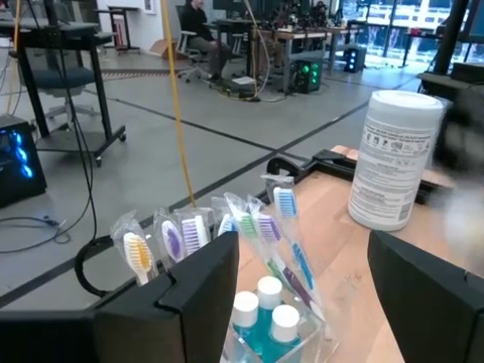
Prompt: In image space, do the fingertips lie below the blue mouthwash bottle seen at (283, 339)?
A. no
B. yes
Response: A

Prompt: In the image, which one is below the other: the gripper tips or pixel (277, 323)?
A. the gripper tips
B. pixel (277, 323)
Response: B

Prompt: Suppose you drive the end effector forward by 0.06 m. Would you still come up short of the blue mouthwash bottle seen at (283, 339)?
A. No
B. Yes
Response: B

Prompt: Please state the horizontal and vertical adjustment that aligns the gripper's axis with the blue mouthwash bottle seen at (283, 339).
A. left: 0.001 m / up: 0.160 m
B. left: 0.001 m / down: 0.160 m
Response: B

